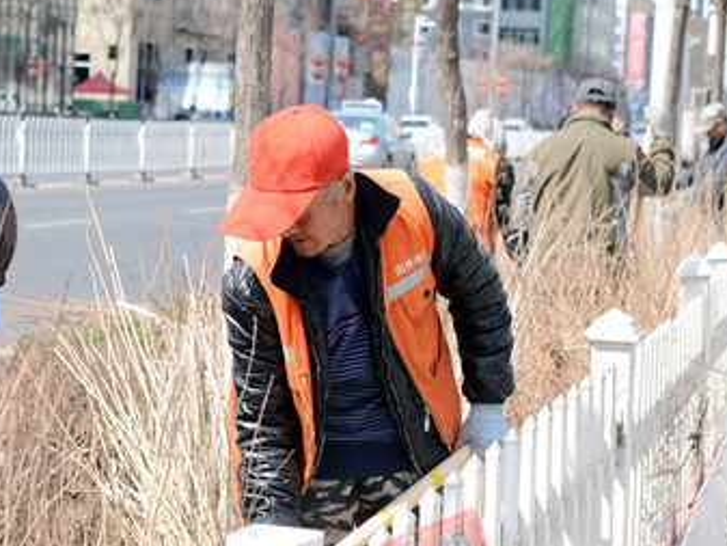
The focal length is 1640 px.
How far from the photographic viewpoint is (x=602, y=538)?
4003mm

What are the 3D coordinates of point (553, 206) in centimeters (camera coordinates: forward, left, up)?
(860, -100, 35)

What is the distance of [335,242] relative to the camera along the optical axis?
3.39 metres

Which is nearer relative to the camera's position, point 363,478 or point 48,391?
point 363,478

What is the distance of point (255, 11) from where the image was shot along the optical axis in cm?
616

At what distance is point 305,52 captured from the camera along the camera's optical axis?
7729cm

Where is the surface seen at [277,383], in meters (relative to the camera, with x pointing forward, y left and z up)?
(3.54, 0.19, -0.24)

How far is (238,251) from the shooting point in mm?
3393

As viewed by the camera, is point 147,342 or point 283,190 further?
point 147,342

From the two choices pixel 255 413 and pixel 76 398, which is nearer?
pixel 255 413

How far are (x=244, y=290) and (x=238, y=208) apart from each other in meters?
0.33

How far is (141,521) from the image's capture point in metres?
4.21

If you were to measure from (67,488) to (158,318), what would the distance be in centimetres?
106

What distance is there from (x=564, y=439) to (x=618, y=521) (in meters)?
0.82

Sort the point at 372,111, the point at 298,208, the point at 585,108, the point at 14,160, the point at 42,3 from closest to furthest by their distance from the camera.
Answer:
the point at 298,208 → the point at 585,108 → the point at 14,160 → the point at 372,111 → the point at 42,3

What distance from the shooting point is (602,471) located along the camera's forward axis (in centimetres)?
398

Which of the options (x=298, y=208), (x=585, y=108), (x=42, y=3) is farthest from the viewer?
(x=42, y=3)

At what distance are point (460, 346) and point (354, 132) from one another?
3339cm

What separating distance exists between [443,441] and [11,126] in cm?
2301

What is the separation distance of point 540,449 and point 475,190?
5.66 metres

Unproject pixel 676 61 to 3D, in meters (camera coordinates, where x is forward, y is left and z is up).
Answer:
(15.54, -2.97, 2.01)

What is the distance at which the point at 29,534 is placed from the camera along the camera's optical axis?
3115mm

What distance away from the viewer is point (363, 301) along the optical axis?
11.5 ft
